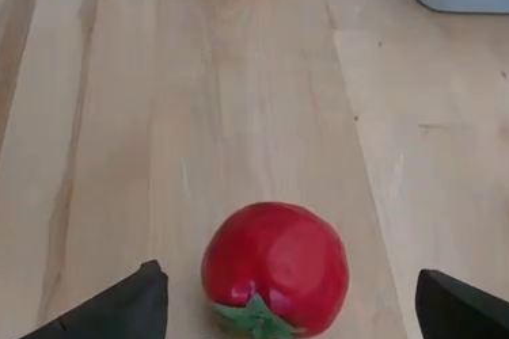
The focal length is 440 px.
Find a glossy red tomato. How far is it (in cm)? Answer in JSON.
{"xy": [274, 266], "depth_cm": 18.7}
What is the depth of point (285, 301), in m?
0.186
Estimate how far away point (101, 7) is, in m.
0.348
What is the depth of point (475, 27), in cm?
37.5
